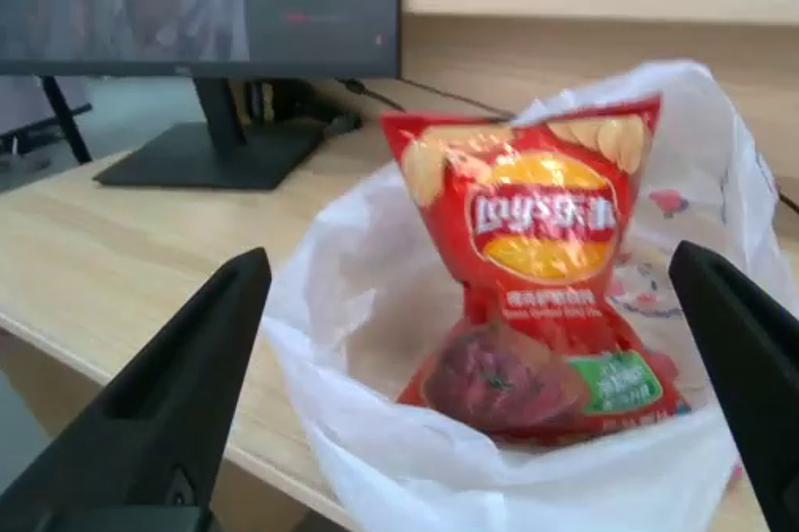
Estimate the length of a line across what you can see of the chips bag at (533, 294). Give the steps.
True span ~ 16.1 cm
Endpoints: (523, 127), (543, 442)
Span in pixels = sqrt((543 - 523)**2 + (442 - 127)**2) = 316 px
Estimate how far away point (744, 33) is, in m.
0.45
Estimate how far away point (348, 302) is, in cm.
29.5
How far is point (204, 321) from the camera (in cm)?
9.4
